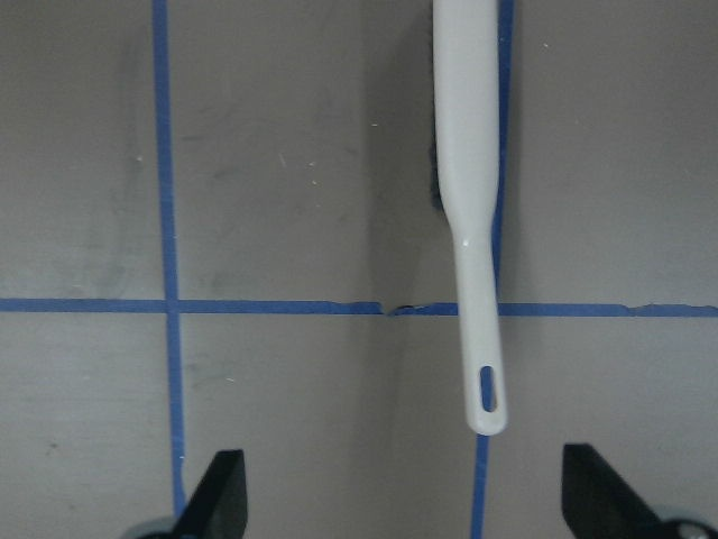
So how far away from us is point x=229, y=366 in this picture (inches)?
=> 15.4in
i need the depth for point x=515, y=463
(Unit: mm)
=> 420mm
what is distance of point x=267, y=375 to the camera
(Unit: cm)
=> 39.5cm
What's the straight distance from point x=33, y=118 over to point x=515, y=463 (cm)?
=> 43.9cm
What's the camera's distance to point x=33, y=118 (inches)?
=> 13.9in
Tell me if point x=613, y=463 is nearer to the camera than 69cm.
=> yes
